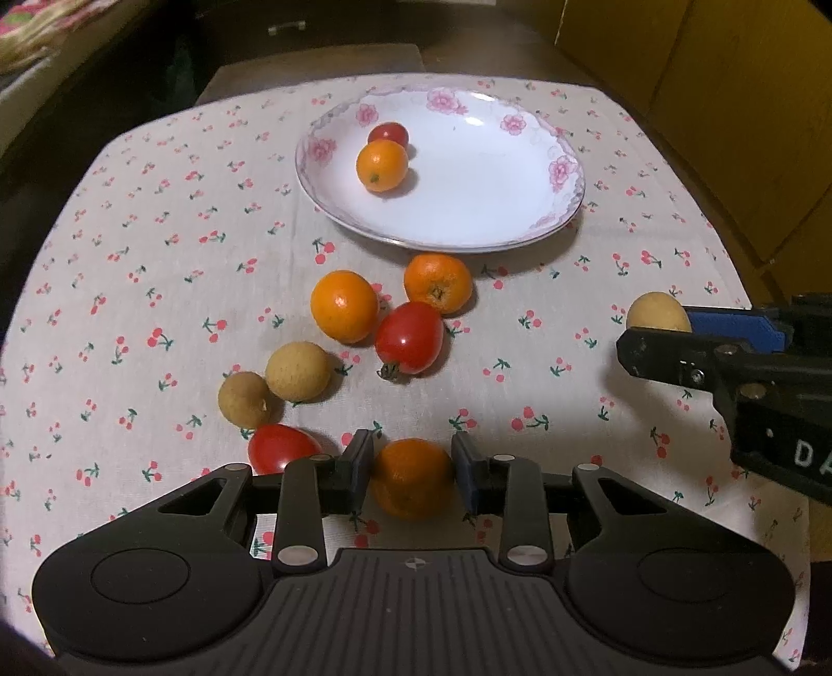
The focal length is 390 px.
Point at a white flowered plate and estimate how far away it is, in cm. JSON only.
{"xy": [492, 179], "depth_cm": 25.0}
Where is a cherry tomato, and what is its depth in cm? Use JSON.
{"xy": [408, 336], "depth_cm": 17.2}
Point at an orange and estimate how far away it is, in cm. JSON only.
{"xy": [342, 303], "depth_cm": 17.6}
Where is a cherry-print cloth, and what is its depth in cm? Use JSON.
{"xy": [183, 261], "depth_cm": 21.3}
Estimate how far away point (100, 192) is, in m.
0.248
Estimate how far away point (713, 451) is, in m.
0.176
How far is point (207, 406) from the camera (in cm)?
17.6
